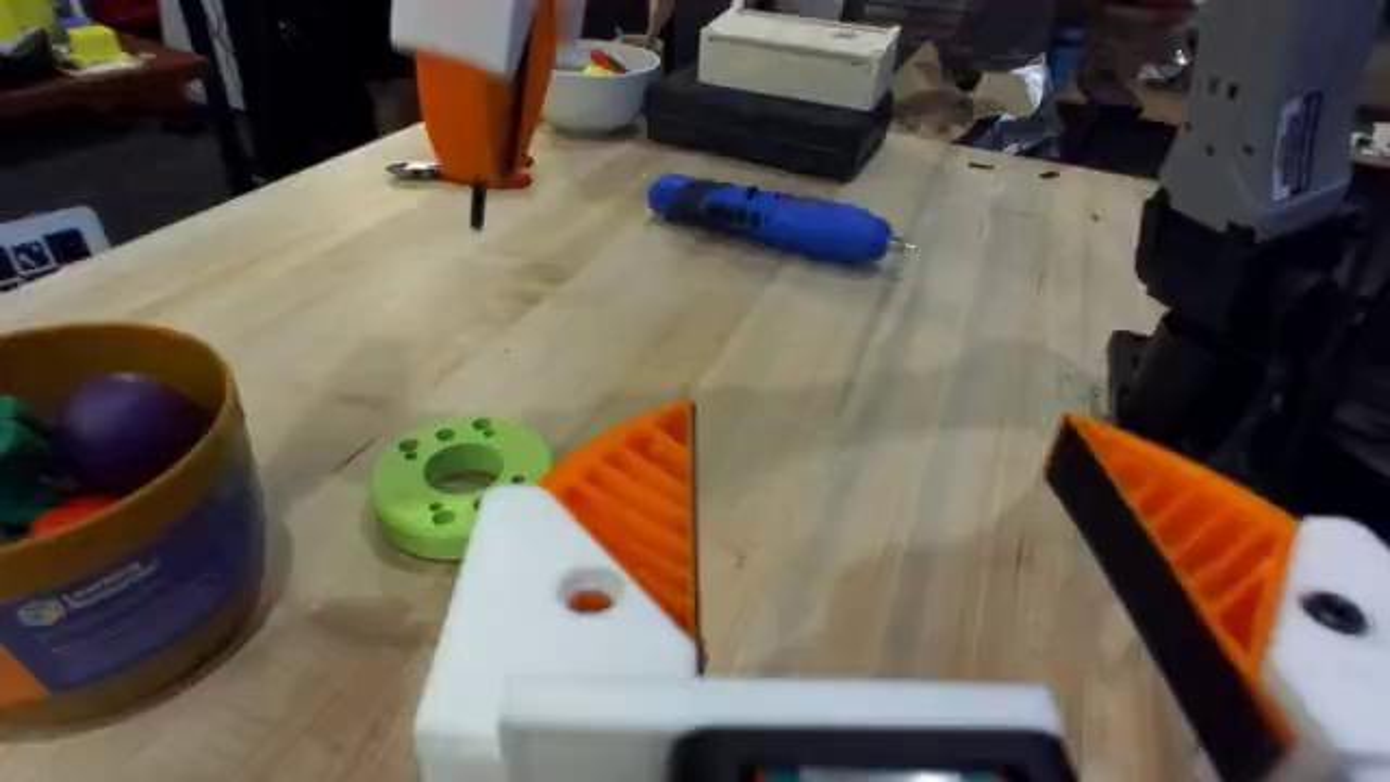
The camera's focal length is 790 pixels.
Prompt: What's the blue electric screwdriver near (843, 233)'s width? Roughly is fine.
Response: 4 centimetres

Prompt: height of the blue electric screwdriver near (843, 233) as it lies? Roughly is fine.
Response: 4 centimetres

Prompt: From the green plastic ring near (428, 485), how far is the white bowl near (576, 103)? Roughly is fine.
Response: 55 centimetres

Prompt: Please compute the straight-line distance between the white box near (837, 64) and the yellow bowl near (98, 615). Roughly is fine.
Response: 73 centimetres

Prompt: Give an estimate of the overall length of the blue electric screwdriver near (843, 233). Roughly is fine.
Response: 22 centimetres

